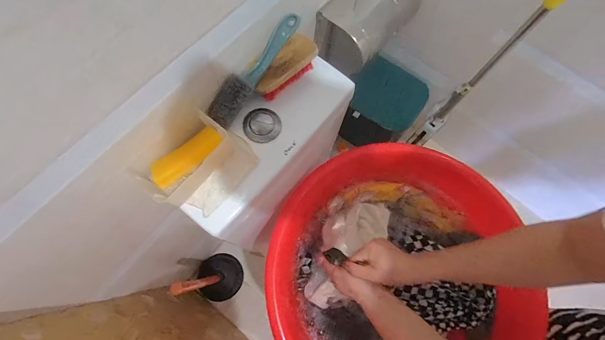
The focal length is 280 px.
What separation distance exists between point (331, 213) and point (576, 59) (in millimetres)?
785

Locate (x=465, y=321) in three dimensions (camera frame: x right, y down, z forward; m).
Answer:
(0.331, 0.308, 0.564)

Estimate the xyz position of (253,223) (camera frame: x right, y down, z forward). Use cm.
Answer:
(-8.9, 9.7, 50.4)

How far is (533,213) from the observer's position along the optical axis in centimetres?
116.6

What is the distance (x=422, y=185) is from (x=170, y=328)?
68.6 centimetres

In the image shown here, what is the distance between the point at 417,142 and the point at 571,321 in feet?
2.11

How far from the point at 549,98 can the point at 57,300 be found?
1354 mm

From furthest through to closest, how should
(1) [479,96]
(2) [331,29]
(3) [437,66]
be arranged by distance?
(1) [479,96], (3) [437,66], (2) [331,29]

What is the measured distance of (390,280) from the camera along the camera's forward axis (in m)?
0.45

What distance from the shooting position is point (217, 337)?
81.9 cm

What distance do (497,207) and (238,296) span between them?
0.88 metres

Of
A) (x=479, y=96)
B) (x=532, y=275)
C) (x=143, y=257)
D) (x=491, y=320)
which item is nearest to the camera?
(x=532, y=275)

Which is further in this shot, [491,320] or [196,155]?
[491,320]

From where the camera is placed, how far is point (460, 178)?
0.62 meters

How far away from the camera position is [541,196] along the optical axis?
3.654ft

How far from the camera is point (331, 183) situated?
622 millimetres

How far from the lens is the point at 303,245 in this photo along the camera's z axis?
0.59 meters

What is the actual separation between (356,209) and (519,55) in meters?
0.65

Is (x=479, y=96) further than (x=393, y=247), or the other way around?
(x=479, y=96)

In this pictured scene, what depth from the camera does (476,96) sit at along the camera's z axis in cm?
95.6

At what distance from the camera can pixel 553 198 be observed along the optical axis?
3.585 ft

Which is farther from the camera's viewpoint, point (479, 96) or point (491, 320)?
point (479, 96)

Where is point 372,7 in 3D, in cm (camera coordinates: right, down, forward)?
(14.3, -33.0, 56.6)
